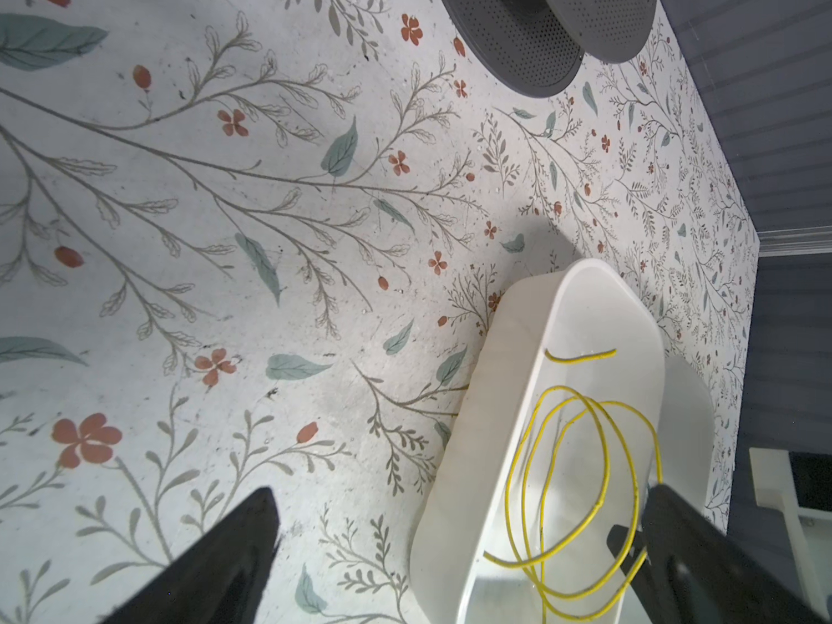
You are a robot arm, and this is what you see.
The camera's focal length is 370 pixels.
### Seen from the camera, to align the gripper with the grey perforated spool at column 524, row 47, should I move the grey perforated spool at column 524, row 47 right or left?
left

### Would nudging the grey perforated spool at column 524, row 47 a little to the right in the camera's view make the gap between the grey perforated spool at column 524, row 47 and the gripper larger or smaller?
larger

